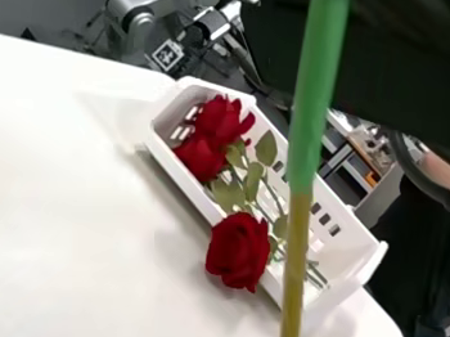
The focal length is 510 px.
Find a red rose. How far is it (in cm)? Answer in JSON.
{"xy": [241, 251], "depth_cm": 57.6}
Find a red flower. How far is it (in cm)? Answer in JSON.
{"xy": [220, 120], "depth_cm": 72.4}
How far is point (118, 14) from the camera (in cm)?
196.6
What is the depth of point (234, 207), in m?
0.726
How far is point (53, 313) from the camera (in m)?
0.389
